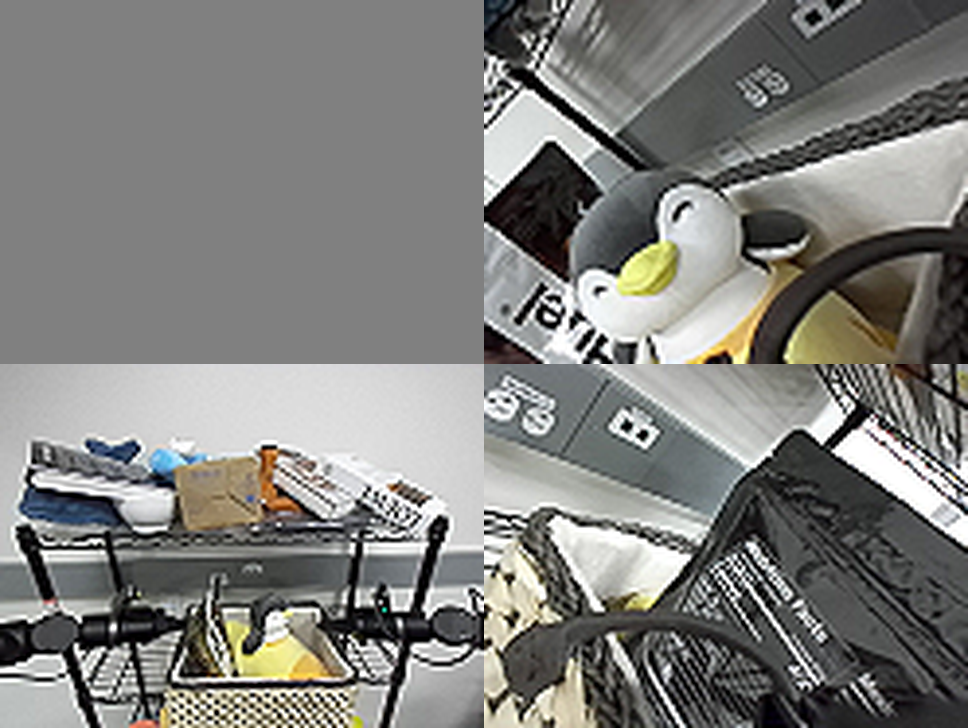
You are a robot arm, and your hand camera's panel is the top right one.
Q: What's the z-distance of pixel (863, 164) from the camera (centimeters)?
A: 24 centimeters
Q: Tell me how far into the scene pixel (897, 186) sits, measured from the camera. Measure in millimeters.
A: 234 millimeters
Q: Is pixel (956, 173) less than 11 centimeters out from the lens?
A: no
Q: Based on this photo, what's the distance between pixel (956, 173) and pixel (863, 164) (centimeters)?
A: 5 centimeters
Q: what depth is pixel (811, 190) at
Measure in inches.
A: 10 inches
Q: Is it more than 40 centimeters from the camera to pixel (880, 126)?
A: no
